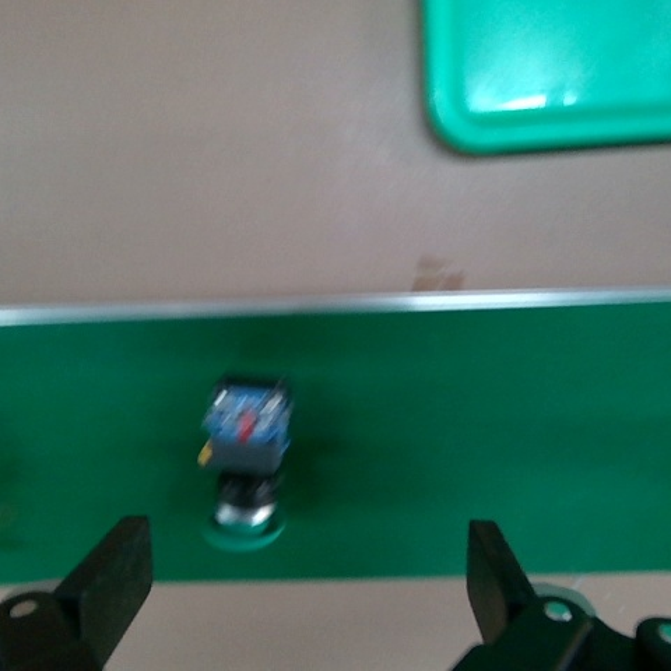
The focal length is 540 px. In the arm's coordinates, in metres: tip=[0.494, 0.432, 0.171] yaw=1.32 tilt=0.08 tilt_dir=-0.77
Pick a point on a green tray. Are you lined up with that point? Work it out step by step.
Green tray: pixel (529, 76)
Going straight down, the gripper lands at: (334, 418)
Gap right in the picture ≈ 0.108 m
Gap up in the picture ≈ 0.175 m
Picture right, in the arm's axes = (cos(yaw), sin(yaw)) = (cos(1.32), sin(1.32)) = (0.248, 0.969)
Picture up, in the arm's axes = (-sin(yaw), cos(yaw)) = (-0.969, 0.248)
Move = gap right * picture right + gap up * picture up = 0.108 * (0.248, 0.969) + 0.175 * (-0.969, 0.248) = (-0.143, 0.148) m
Target = tip + move = (0.494, 0.432) + (-0.143, 0.148) = (0.351, 0.580) m
Distance to move = sqrt((-0.143)^2 + 0.148^2) = 0.206 m
Lined up (within 0.02 m)? 0.206 >= 0.02, so no
